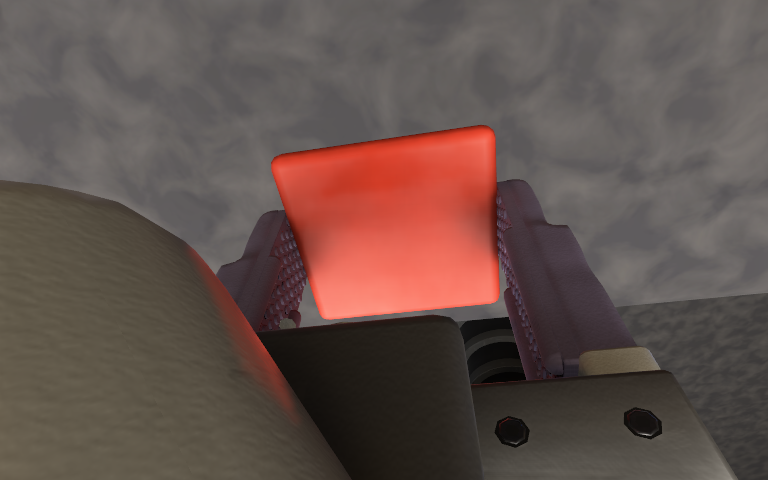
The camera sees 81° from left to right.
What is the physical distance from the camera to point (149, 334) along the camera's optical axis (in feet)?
0.080

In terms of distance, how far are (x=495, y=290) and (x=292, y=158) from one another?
0.280ft

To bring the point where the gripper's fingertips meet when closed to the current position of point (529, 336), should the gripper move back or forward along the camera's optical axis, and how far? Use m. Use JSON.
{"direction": "back", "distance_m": 0.044}

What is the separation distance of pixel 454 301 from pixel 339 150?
7.1 cm

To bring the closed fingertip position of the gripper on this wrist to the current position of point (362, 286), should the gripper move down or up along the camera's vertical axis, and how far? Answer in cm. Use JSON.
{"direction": "down", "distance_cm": 2.1}

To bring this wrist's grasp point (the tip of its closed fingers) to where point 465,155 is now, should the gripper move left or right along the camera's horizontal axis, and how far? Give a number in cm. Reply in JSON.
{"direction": "right", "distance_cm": 2.0}

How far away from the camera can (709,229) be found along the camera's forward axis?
14.70 inches

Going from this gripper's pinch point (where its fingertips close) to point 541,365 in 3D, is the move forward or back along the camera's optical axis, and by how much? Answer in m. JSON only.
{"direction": "back", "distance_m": 0.052}

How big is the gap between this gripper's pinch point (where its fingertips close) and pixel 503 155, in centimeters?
21.2

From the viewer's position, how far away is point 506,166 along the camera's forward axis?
34.7 cm

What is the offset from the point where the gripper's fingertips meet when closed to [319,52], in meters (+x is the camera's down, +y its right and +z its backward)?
(-0.123, -0.048, -0.146)

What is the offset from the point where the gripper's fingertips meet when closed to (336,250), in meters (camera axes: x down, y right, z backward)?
(0.007, -0.020, 0.003)

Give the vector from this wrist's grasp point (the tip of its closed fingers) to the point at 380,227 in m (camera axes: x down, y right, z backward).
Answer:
(0.000, -0.005, 0.009)

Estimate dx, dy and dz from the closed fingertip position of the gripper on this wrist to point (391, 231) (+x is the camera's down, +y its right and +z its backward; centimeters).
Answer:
(0.1, -0.1, 0.8)

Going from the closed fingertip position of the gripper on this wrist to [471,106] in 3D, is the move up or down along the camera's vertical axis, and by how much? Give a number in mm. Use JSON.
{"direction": "up", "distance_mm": 92}

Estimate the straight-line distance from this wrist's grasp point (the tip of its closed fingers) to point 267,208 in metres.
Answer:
0.241

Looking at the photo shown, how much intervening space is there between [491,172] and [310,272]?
7.2 cm

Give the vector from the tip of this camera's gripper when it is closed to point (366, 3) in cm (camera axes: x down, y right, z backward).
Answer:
(-14.7, -1.5, -12.8)

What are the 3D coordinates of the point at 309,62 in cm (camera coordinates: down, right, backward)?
(-12.2, -5.1, -30.8)

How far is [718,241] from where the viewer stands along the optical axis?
380 millimetres
